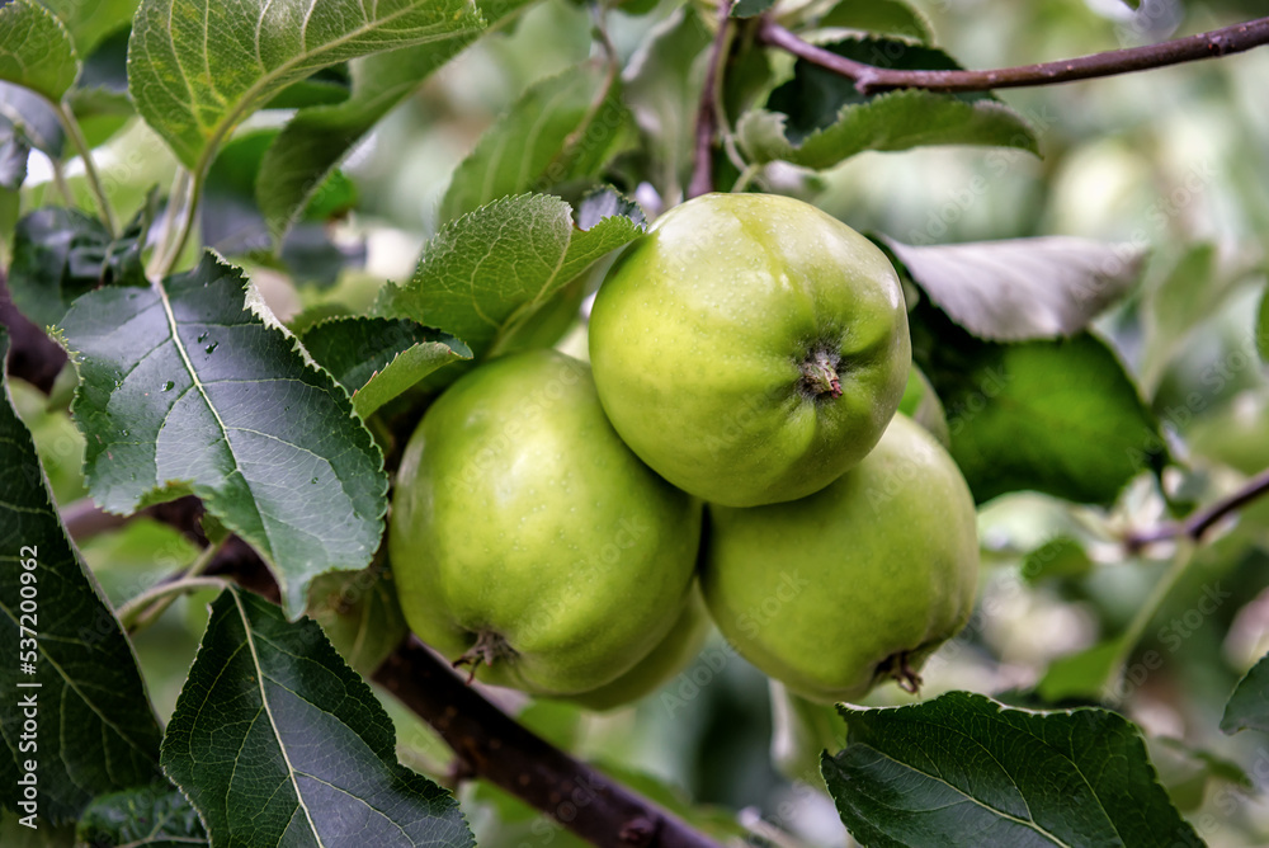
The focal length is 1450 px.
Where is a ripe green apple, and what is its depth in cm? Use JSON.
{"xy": [536, 531], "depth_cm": 31.6}
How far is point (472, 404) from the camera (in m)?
0.332
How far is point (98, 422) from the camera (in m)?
0.294
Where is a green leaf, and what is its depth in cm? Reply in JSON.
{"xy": [225, 422], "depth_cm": 30.0}
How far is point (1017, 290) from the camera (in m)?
0.387
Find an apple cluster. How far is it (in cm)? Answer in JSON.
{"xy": [693, 479], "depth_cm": 31.1}
